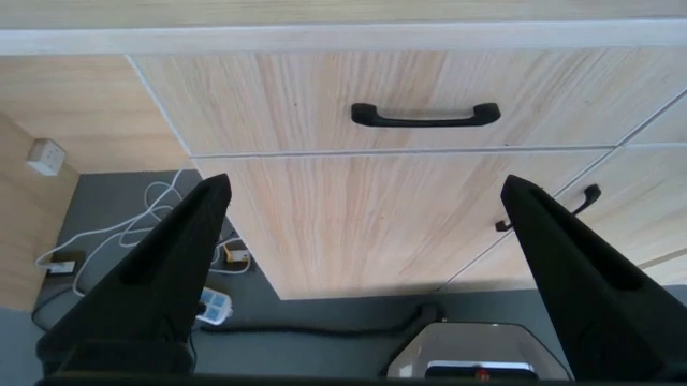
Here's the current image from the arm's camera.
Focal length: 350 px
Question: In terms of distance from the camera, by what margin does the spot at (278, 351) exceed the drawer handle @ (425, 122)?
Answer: 646 millimeters

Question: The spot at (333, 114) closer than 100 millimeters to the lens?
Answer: No

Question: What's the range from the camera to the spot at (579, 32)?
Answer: 247 millimeters

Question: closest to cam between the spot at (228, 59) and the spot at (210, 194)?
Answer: The spot at (210, 194)

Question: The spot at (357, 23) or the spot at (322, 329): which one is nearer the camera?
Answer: The spot at (357, 23)

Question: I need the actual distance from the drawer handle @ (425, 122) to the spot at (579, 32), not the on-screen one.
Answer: 120 millimeters

